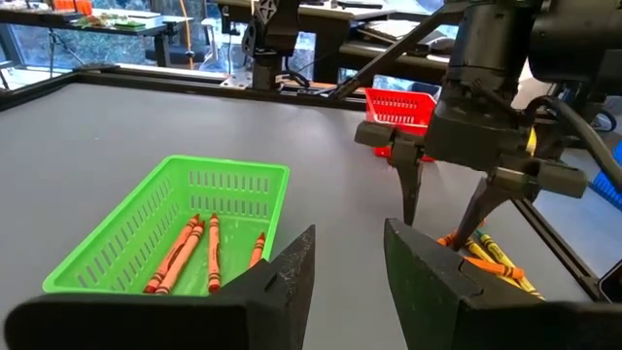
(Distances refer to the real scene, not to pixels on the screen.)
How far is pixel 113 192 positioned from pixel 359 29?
0.830 metres

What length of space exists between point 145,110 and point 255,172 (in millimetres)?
337

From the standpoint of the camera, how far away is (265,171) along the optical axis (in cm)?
28.0

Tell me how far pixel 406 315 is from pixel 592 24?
222mm

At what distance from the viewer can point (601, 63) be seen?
0.193 meters

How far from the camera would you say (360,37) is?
36.57 inches

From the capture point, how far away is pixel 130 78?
605 millimetres

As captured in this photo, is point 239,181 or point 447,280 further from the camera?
point 239,181

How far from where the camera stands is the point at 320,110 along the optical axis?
585 millimetres

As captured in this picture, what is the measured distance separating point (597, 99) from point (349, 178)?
517 millimetres

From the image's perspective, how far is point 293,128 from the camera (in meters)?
0.501

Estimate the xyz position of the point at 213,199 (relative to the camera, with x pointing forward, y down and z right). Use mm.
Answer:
(297, 20, -95)

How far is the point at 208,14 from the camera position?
2.975 meters

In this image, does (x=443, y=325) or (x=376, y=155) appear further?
(x=376, y=155)

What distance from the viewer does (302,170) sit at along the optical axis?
0.396 m

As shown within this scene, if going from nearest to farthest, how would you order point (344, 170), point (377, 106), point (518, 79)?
point (518, 79)
point (344, 170)
point (377, 106)

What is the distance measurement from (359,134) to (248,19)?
2.780 feet

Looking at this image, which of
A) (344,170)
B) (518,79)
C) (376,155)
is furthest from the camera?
(376,155)

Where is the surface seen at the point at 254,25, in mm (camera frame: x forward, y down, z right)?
(551, -268, -105)

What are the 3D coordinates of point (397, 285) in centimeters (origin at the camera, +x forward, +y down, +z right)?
(8.8, 3.0, 2.4)

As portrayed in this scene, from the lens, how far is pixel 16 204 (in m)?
0.296

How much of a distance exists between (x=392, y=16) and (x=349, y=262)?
3.741ft

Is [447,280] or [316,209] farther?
[316,209]
